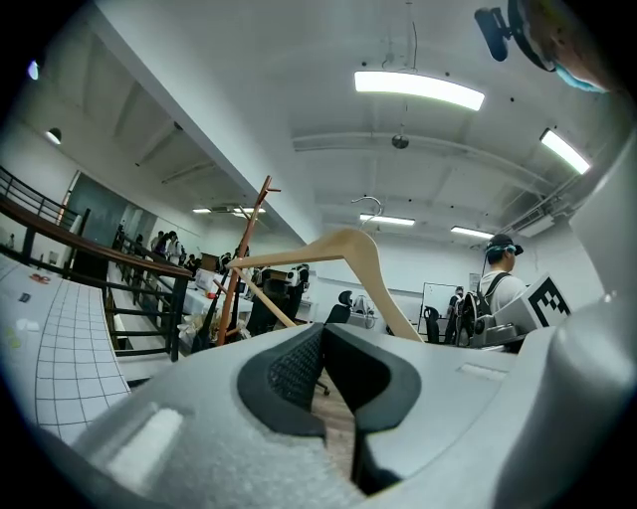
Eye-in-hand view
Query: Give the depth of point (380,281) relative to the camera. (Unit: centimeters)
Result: around 15.3 cm
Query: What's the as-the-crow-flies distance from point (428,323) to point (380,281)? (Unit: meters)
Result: around 1.952 m
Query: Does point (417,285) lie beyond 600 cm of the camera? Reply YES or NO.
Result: NO
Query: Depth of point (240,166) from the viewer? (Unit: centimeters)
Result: around 139.7 cm
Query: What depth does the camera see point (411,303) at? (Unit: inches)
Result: around 137.9 in
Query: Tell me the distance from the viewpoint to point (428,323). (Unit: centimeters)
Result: around 144.6 cm
